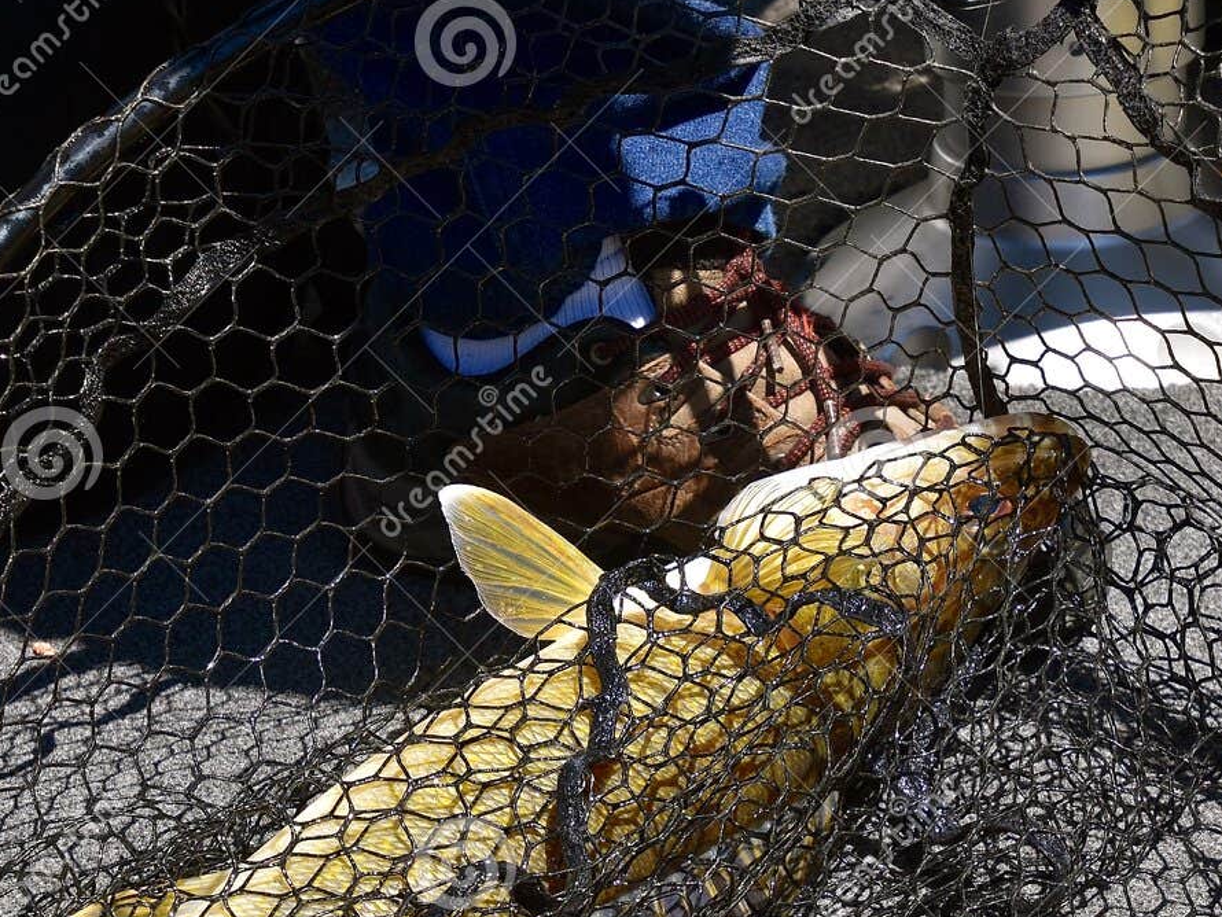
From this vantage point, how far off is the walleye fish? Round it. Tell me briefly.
104 centimetres from the camera.
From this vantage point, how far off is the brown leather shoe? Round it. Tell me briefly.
123 centimetres from the camera.
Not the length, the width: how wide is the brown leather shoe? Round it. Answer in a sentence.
That'd be about 13 centimetres.
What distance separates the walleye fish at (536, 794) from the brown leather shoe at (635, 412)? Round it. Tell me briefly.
roughly 24 centimetres
